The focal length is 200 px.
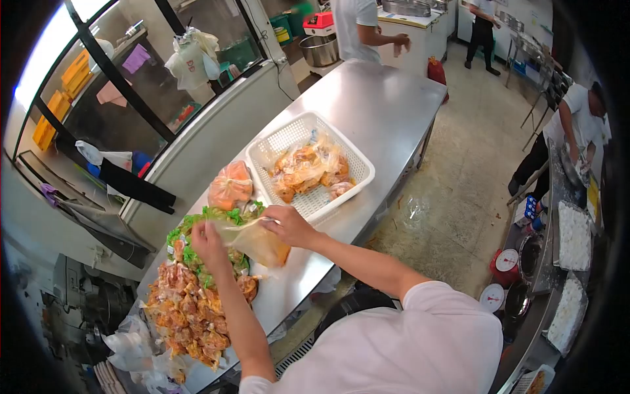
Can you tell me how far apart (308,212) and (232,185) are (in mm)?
334

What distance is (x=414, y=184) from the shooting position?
5.078 feet

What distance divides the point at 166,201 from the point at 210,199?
2.618 feet

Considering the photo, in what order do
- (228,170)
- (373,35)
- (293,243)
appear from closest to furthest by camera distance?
(293,243), (228,170), (373,35)

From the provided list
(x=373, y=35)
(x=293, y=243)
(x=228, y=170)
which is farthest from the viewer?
(x=373, y=35)

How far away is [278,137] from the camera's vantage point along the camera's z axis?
0.854 m

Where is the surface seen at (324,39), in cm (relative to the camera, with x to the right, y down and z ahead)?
(21.7, -198.0, 207.5)

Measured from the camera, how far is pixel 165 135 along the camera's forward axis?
1.109 m

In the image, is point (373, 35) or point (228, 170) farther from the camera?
point (373, 35)

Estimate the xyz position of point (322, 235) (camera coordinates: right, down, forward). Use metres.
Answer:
(0.030, 0.092, 0.407)

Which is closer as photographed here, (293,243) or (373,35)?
(293,243)

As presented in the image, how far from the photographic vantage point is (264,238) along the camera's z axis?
0.451m

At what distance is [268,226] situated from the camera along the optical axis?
0.420 meters

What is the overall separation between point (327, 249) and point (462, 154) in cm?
184.0

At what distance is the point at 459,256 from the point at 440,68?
1832 millimetres

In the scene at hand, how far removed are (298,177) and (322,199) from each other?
0.387ft

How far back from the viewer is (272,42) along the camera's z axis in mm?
1216

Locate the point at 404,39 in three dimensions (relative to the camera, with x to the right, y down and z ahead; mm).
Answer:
(661, -1034, 966)

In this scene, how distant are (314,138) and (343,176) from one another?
10.06 inches

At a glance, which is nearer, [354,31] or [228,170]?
[228,170]

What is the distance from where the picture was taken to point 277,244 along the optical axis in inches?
19.07

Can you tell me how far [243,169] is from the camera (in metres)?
0.841

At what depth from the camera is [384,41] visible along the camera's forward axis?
0.973 m
